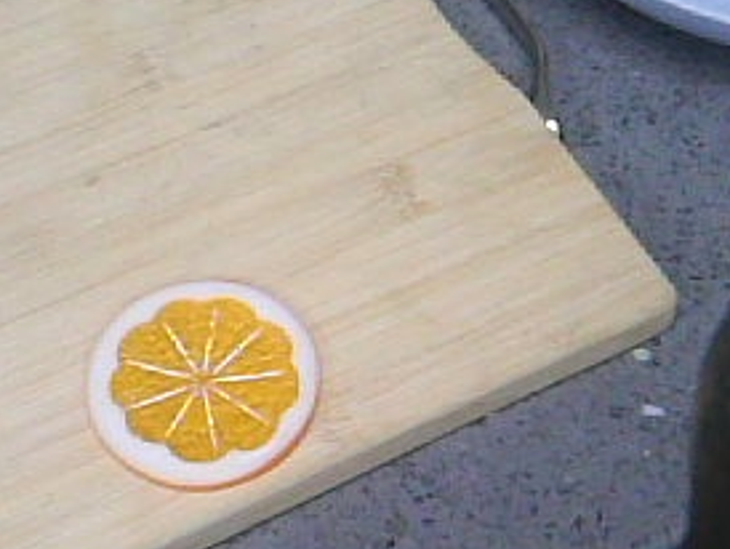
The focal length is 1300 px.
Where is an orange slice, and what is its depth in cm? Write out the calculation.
Position in the image: (201, 385)
Endpoints: (89, 385), (318, 385)
Size in pixels = 318 - 89 = 229 px
Real size: about 5.8 cm
Distance = focal length * real size / size in pixels = 1300 * 5.8 / 229 = 32.9 cm
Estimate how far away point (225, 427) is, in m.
0.32
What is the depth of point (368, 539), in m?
0.32
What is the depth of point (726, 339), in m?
0.10
